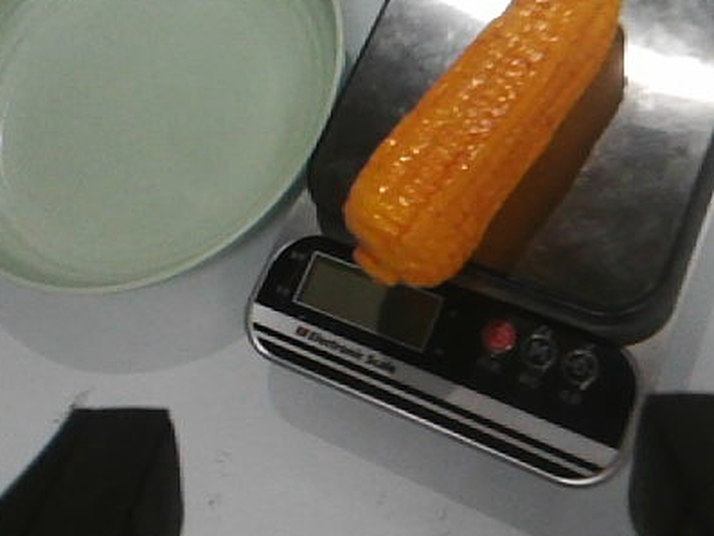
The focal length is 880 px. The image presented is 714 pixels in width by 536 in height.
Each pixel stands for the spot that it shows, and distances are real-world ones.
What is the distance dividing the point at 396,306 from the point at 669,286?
94 millimetres

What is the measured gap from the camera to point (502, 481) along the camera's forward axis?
31.4 cm

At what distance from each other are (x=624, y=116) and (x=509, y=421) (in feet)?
0.368

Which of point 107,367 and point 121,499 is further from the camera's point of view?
point 107,367

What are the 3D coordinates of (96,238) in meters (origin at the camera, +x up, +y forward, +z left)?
(0.013, 0.386, 0.112)

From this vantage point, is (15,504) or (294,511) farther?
(294,511)

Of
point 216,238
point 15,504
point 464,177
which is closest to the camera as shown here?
point 15,504

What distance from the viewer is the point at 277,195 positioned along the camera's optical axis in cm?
34.2

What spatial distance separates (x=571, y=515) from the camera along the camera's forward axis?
30.4 cm

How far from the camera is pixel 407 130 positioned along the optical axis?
28.3 centimetres

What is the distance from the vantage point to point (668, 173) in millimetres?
293

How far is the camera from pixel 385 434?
0.332 metres

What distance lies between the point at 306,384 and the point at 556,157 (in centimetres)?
12.9

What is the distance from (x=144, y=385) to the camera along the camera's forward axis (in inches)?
14.43

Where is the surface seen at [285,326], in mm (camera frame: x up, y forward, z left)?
(-22, 330, 27)

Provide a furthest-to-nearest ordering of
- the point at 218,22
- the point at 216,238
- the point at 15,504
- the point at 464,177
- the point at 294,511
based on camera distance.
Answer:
the point at 218,22
the point at 216,238
the point at 294,511
the point at 464,177
the point at 15,504

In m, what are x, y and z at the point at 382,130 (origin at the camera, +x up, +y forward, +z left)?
(0.052, 0.329, -0.009)

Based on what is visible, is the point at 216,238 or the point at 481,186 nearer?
the point at 481,186

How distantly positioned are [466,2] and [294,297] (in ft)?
0.430

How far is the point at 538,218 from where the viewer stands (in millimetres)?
301

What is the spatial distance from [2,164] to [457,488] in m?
0.253

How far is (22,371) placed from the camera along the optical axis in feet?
1.264

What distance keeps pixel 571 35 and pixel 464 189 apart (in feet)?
0.203
